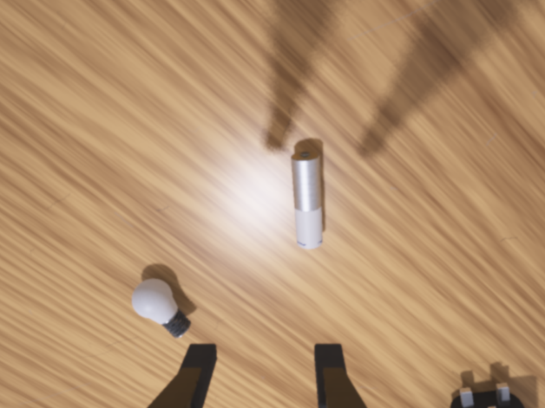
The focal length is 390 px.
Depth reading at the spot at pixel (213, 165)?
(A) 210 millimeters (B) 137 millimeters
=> A
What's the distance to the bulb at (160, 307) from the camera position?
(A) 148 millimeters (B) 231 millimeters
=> B
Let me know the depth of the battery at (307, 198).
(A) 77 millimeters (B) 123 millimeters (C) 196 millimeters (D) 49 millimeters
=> C
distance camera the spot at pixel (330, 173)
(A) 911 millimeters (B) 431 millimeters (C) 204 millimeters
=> C
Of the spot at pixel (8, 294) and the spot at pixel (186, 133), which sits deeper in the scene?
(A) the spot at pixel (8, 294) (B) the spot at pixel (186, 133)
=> A
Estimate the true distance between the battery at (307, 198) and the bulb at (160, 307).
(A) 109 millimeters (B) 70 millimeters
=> A
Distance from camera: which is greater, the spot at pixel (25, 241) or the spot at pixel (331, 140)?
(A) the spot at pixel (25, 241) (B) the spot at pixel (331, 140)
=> A
